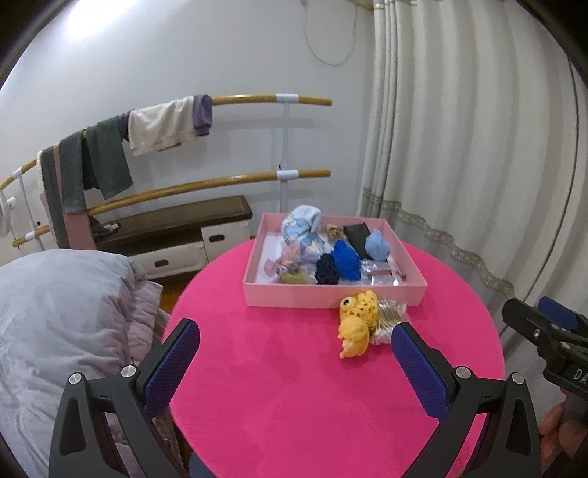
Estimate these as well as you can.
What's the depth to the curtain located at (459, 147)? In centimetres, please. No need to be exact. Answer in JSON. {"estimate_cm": 95}
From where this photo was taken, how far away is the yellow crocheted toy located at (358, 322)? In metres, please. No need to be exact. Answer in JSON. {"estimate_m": 0.30}
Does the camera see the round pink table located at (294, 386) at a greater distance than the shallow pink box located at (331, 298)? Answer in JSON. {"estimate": false}
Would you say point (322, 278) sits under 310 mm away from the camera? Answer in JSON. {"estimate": false}
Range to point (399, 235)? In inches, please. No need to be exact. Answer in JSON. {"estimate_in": 61}
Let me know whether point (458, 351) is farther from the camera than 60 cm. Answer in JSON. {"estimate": false}
